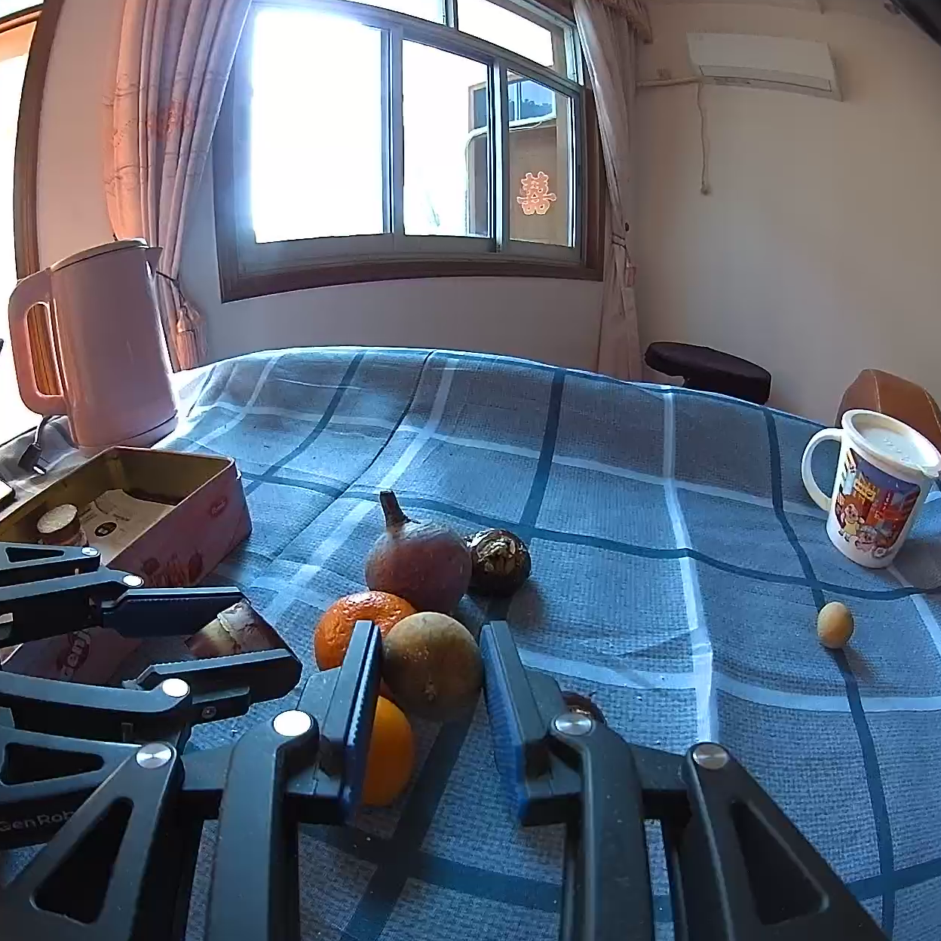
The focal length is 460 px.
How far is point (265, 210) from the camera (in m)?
1.081
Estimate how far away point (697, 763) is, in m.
0.061
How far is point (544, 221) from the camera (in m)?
1.835
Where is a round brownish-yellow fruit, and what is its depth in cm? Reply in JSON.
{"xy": [431, 674], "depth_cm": 10.7}
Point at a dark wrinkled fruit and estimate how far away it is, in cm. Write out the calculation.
Location: (498, 552)
Edge pixels: (497, 528), (501, 594)
Apparent size = sqrt((501 - 497)**2 + (594 - 528)**2) = 66 px
True size ~ 3.6 cm
Distance from the camera = focal length * true size / apparent size = 460 * 3.6 / 66 = 25.1 cm
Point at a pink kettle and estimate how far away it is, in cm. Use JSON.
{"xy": [101, 341], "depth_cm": 37.1}
